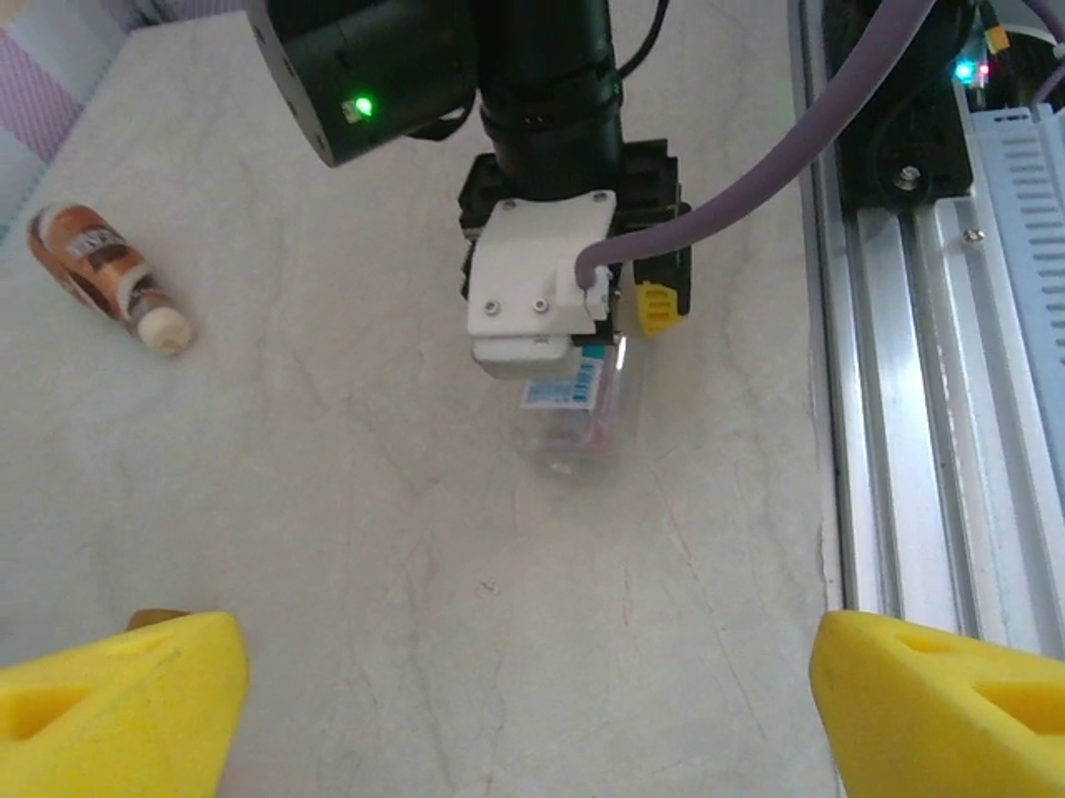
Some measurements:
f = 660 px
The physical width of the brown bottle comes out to 2.2 inches.
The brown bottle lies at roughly 18.7 inches from the camera.
